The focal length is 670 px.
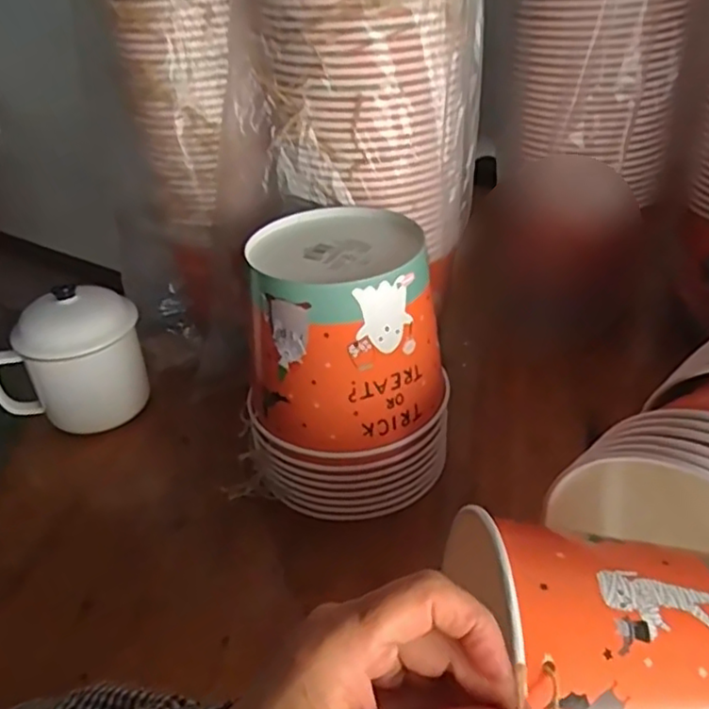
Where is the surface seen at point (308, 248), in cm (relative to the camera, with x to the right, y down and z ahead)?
(-3.4, -7.8, 49.3)

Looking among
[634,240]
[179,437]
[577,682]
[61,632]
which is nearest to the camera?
[577,682]

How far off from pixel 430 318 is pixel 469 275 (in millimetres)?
277

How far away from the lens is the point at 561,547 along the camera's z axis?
0.309 metres

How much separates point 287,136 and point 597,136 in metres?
0.295

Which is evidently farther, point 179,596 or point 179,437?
point 179,437

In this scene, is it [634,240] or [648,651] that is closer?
[648,651]

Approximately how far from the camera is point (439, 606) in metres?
0.232

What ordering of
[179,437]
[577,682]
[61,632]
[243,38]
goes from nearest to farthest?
[577,682] → [61,632] → [243,38] → [179,437]

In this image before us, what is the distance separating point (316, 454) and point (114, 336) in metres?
0.224

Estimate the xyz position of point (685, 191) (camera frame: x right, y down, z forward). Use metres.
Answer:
(0.324, -0.159, 0.661)

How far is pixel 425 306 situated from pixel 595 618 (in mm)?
249

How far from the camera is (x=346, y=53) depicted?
1.637ft

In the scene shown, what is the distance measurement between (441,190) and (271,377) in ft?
0.729

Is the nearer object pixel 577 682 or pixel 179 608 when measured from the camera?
pixel 577 682

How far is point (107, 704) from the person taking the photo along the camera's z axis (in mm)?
282

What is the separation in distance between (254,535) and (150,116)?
14.88 inches

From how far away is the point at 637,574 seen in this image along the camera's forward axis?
0.300 metres

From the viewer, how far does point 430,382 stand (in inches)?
19.75

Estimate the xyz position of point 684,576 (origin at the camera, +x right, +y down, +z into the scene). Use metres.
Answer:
(0.149, 0.100, 0.304)

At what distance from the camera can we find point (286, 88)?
52.4 centimetres

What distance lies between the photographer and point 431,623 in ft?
0.763

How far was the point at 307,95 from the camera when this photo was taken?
526 millimetres
